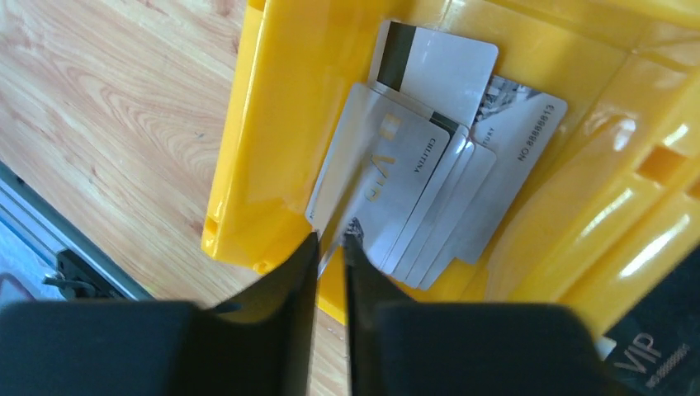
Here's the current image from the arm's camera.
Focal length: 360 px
### Which is the more distant of the spot at pixel column 586, row 180 and the spot at pixel column 319, row 124? Tell me briefly.
The spot at pixel column 319, row 124 sits farther back.

### how far away is the spot at pixel column 313, row 226 from the camera in this shot
(Unit: mm) A rough figure will do. Tell me briefly.
I'd estimate 209 millimeters.

### Is the spot at pixel column 216, row 247 nearer the camera than the spot at pixel column 399, row 246, or is it the reverse? Tell me briefly.
The spot at pixel column 216, row 247, it seems.

### How far off is the spot at pixel column 224, row 161 from whoever took this picture, in mm? A rough figure will do. Tell me briefly.
Maybe 131 millimeters.

### How far back from the lens is the spot at pixel column 273, row 25, in mm? A rough figure will do. Tell me briefly.
Close to 107 millimeters.

### Please give distance of the spot at pixel column 313, row 226 from the spot at pixel column 216, row 247. (Unit: mm) A rough figure will do. Tell me briefly.
Around 69 millimeters, point to point.

### What is the direct line distance between the spot at pixel column 319, row 124 and the spot at pixel column 224, row 161, in mm? A rough figure will do. Tell me briefly.
roughly 50 millimeters

